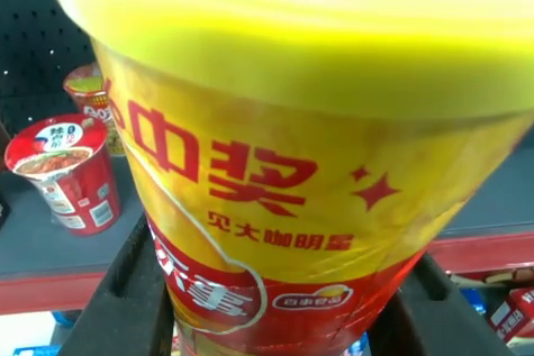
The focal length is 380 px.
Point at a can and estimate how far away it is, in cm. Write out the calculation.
Location: (55, 155)
Opposite edges: (35, 124), (120, 212)
Size in the image = √((120 - 35)² + (212 - 124)²) = 122 px
Physical size ≈ 12.1 cm
Depth = focal length × physical size / size in the image = 380 × 12.1 / 122 = 37.7 cm
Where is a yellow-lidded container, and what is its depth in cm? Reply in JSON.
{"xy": [322, 117], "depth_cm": 4.0}
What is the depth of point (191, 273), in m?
0.070
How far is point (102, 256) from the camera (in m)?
0.390
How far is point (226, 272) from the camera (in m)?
0.065
